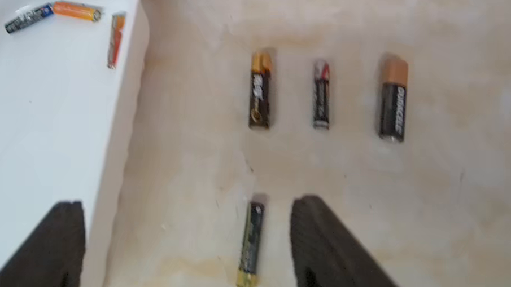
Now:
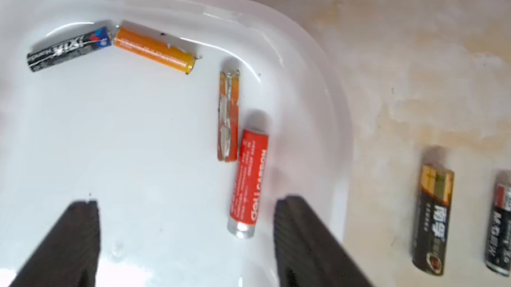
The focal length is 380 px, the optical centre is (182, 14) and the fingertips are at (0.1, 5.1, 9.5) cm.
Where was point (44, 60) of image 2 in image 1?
[14, 25]
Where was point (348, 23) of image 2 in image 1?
out of view
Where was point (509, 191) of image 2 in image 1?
[318, 65]
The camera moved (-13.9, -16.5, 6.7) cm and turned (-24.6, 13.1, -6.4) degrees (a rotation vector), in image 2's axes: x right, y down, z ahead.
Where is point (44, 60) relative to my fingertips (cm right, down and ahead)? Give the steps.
Same point in image 1: (14, 25)
Lens distortion: small
Without the rotation = (14, 25) rotated by (24.6, -13.1, 6.4) degrees = (-121, -190)
Shift in y = -190 − 60 = -250 px
Pixels from centre = -190 − 14 = -204 px
Depth = (focal length × move down − pixels from centre × move ahead) ÷ shift = (380 × (-16.5) − (-204) × 6.7) ÷ (-250) = (-6270 − (-1366.8)) ÷ (-250) = -4903.2 ÷ (-250) = 19.6 cm
Right of the camera ≈ -7.2 cm
Down from the camera ≈ 2.2 cm
From the fingertips = (right, down, depth) − fingertips = (-7.2, 2.2, 19.6) − (0.1, 5.1, 9.5) = (-7.3, -2.9, 10.1) cm
Is that point where the fingertips would close? no
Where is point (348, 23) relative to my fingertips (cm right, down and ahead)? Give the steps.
Same point in image 1: out of view, so can't triangulate
Depth ≈ 21.4 cm
Right of the camera = (x − centre x) × depth ÷ focal length = (348 − 182) × 21.4 ÷ 380 = 9.3 cm
Down from the camera = (y − centre y) × depth ÷ focal length = (23 − 14) × 21.4 ÷ 380 = 0.5 cm
From the fingertips = (right, down, depth) − fingertips = (9.3, 0.5, 21.4) − (0.1, 5.1, 9.5) = (9.2, -4.6, 11.9) cm
Is that point where the fingertips would close? no
